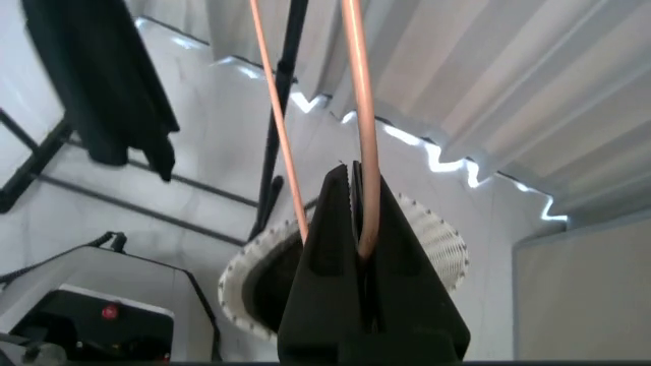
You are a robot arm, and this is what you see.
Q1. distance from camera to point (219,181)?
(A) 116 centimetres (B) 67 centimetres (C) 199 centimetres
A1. A

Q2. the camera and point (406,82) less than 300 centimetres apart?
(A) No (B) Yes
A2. B

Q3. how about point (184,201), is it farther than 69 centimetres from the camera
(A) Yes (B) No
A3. A

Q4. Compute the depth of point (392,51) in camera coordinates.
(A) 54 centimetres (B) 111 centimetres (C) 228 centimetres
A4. B

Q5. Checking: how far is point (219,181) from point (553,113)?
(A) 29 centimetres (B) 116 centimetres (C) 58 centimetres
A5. B

